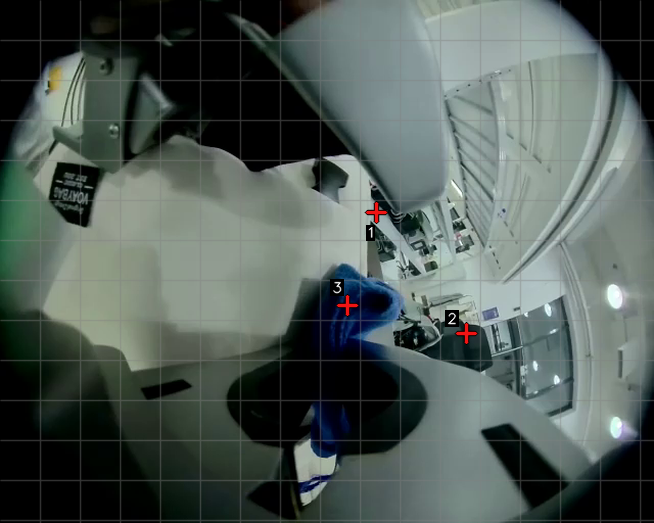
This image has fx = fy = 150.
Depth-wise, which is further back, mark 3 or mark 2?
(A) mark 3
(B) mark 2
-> B
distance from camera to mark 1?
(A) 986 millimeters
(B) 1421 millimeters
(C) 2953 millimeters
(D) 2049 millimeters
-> A
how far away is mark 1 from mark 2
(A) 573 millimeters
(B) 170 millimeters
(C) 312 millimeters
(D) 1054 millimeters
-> D
